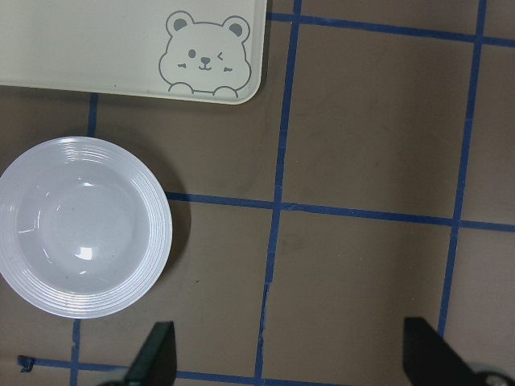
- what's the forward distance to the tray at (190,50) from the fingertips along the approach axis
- 337 mm
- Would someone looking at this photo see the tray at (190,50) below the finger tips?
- nope
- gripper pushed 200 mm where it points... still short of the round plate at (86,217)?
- yep
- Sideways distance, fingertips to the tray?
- left: 100 mm
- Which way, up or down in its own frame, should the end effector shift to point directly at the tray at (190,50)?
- up
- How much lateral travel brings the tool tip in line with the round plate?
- left: 236 mm
